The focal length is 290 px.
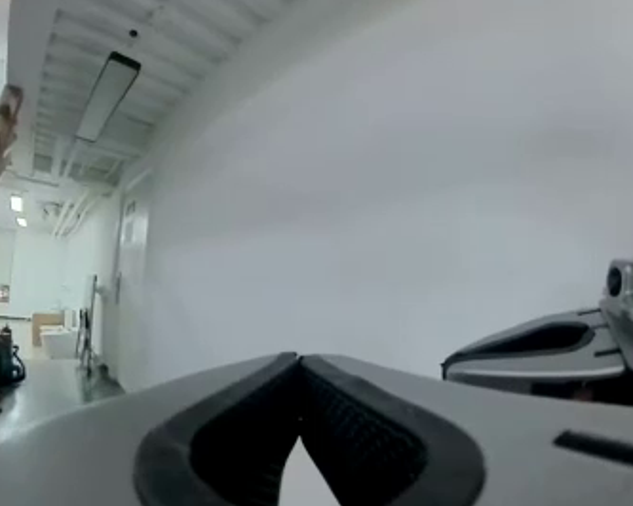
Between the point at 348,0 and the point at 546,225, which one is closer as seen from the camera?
the point at 546,225

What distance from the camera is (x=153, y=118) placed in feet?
7.861

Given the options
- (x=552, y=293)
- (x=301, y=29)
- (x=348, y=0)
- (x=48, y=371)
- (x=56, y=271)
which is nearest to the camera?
(x=552, y=293)

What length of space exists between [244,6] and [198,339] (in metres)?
1.967

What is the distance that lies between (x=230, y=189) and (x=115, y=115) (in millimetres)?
1953

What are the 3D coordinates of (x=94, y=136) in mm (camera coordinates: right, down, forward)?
(-1907, -969, 1939)

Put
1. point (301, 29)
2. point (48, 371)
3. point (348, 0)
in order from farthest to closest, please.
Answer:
point (48, 371) > point (301, 29) > point (348, 0)

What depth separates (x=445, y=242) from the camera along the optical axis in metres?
0.780

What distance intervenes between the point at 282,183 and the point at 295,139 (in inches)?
7.95

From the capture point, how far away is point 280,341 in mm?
1133

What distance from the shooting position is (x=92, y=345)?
292.5 centimetres

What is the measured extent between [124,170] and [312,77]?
3.029m

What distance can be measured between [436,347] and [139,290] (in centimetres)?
229.8

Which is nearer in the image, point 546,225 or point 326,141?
point 546,225

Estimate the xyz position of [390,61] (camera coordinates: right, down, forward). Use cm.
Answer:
(28.5, -69.7, 91.4)

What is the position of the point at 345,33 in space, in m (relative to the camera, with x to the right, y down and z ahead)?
(0.140, -0.962, 1.057)

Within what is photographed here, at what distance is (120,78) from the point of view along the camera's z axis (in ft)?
4.410

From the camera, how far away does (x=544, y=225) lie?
2.038ft

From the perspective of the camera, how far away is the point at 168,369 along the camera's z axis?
1732 mm

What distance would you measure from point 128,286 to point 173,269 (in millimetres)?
1020

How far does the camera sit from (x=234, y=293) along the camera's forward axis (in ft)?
4.411

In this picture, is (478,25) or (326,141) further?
(326,141)

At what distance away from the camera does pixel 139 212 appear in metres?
2.408
